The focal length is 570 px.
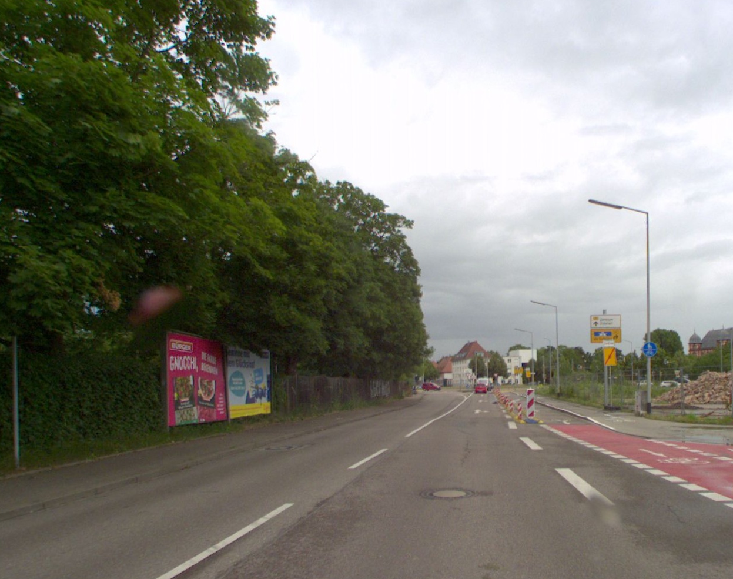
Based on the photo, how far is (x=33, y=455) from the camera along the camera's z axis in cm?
1096

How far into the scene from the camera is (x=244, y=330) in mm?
18958

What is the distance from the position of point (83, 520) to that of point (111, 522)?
1.65 ft

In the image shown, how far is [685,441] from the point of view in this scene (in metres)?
12.6

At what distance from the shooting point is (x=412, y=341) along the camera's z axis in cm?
3751

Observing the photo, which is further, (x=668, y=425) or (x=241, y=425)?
(x=241, y=425)

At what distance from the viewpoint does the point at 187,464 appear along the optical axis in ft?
38.0

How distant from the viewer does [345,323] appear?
27472 mm

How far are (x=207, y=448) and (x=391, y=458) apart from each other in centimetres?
509

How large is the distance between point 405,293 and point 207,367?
29.2 m

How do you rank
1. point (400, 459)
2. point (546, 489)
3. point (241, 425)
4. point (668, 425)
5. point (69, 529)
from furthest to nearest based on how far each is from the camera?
point (241, 425) → point (668, 425) → point (400, 459) → point (546, 489) → point (69, 529)

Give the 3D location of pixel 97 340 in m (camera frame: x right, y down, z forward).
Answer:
(-6.65, 1.38, 15.70)

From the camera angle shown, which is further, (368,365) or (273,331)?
(368,365)

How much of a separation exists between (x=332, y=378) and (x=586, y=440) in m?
21.1

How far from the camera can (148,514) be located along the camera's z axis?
7008mm

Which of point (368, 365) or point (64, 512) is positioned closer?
point (64, 512)

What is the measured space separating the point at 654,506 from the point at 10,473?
1022 cm

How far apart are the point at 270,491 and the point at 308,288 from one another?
1198cm

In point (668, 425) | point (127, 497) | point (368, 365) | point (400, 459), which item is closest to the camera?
point (127, 497)

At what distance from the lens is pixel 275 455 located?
12420mm

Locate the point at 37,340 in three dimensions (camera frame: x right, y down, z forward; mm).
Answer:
(-6046, 1032, 11788)

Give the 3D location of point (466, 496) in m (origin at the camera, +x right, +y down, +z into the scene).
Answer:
(1.29, 2.61, 6.95)

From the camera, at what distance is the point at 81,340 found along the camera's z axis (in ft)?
51.1
